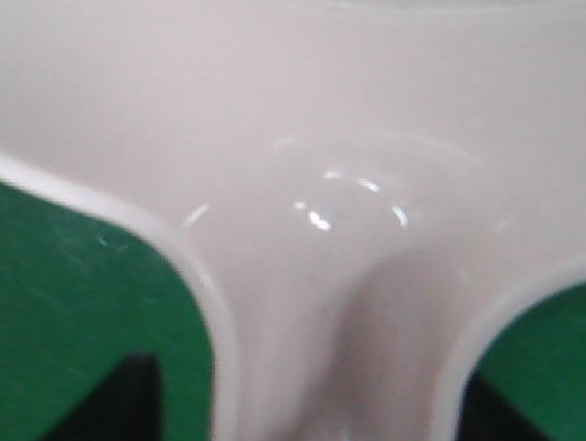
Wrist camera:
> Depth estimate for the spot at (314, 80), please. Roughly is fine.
Approx. 13 cm.
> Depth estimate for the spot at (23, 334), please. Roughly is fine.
Approx. 18 cm.
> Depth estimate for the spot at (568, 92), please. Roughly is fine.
Approx. 12 cm.
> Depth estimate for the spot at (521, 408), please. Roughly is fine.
Approx. 17 cm.
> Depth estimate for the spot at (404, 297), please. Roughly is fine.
Approx. 11 cm.
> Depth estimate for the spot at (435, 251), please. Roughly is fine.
Approx. 12 cm.
